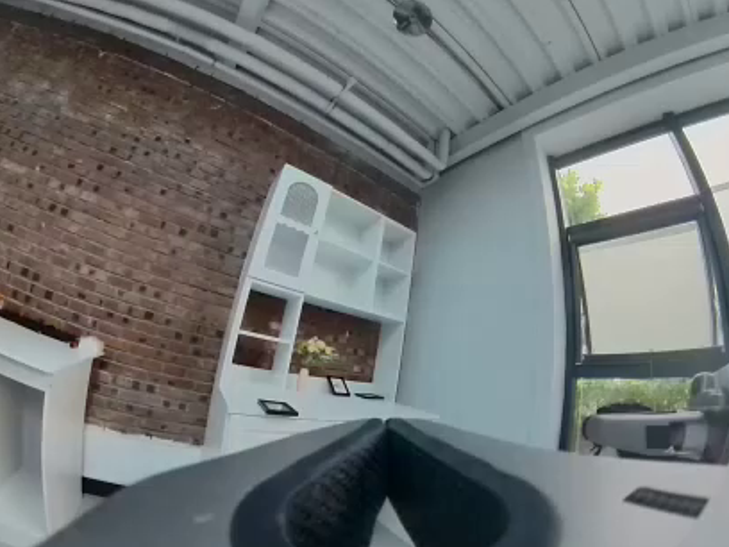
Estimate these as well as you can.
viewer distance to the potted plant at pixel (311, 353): 1.406 m
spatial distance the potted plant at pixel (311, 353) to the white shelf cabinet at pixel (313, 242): 0.592 m
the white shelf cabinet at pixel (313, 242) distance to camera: 1.364 m
